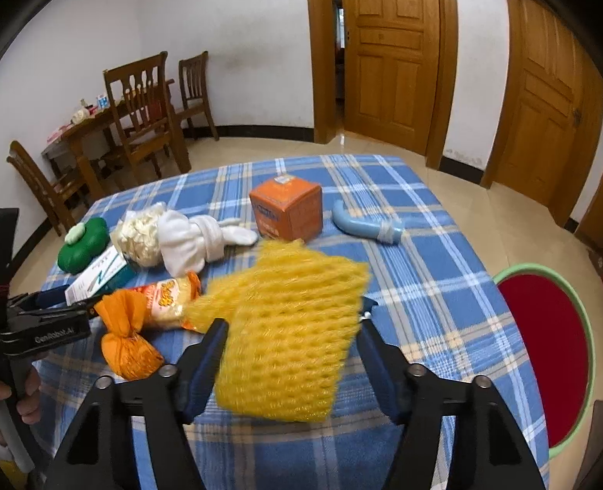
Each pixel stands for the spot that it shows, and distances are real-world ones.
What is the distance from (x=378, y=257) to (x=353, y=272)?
96mm

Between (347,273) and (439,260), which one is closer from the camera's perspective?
(347,273)

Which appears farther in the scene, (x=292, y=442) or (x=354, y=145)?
(x=354, y=145)

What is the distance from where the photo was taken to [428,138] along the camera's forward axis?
1.540 metres

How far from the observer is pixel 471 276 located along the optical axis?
0.579 ft

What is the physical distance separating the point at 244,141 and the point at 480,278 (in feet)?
7.000

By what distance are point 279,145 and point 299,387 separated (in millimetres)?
1947

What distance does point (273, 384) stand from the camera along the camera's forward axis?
89 millimetres

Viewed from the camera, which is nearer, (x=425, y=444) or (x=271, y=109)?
(x=425, y=444)

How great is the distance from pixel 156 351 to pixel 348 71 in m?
2.203

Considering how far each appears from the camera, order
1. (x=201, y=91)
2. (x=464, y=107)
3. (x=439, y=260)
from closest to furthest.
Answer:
(x=439, y=260) → (x=464, y=107) → (x=201, y=91)

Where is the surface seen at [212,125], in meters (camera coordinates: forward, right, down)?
(1.938, -0.819, -1.137)

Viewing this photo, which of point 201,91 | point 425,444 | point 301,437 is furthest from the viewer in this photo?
point 201,91

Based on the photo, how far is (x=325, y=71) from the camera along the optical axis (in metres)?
1.412

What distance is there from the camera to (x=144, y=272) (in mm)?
200

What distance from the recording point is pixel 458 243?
0.679 feet

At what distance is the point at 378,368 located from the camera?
80mm

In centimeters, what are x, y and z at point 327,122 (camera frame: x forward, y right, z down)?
(172.1, 20.9, -97.5)

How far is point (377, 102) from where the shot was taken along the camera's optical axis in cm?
165.4

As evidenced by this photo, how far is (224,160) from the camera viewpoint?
1692 mm

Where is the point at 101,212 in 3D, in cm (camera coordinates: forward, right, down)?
(30.2, -34.3, -6.3)

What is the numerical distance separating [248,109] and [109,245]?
198.7 cm

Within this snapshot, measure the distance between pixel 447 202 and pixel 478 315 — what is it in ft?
4.326
